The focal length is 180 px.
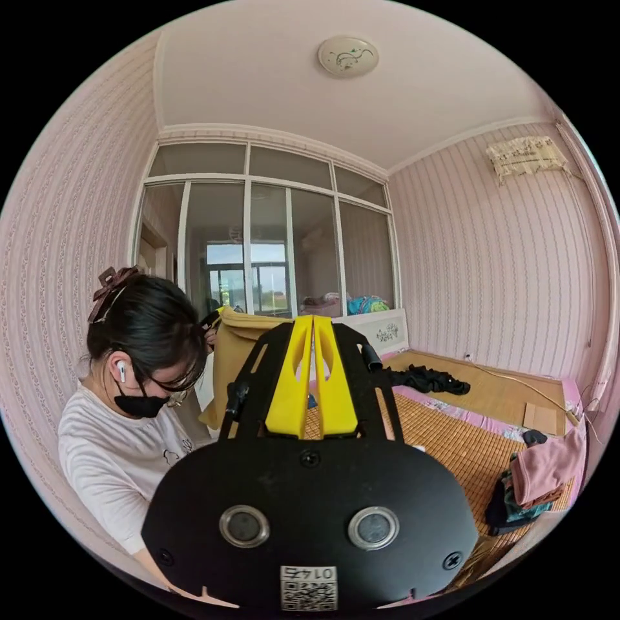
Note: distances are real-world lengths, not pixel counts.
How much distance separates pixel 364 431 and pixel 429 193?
7.958 feet

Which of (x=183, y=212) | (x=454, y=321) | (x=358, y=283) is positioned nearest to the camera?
(x=183, y=212)

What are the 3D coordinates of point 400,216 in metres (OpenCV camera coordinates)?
(1.150, -1.270, 1.955)

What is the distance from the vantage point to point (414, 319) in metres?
2.05

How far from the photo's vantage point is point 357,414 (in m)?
0.06

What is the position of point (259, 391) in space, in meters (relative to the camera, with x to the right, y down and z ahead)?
(-0.021, 0.031, 0.070)

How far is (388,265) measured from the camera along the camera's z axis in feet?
7.30

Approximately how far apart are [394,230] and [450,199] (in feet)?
2.81

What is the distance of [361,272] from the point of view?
2111 millimetres

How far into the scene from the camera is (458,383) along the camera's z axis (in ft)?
3.56

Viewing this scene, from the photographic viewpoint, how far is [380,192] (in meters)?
2.04

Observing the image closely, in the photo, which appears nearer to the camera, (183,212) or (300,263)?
(183,212)

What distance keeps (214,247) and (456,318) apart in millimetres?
2482

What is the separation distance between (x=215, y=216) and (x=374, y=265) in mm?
1868

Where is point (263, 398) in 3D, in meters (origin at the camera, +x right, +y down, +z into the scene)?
(-0.019, 0.033, 0.067)

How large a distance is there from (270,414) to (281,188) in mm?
1963

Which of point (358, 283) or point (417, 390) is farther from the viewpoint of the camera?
point (358, 283)

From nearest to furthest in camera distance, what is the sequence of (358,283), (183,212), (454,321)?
(183,212)
(454,321)
(358,283)

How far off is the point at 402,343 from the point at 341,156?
2.43m

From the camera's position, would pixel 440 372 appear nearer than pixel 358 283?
Yes

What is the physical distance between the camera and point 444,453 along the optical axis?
1.945 feet

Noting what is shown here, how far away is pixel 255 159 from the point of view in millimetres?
1341

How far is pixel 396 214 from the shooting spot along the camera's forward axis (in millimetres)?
2004
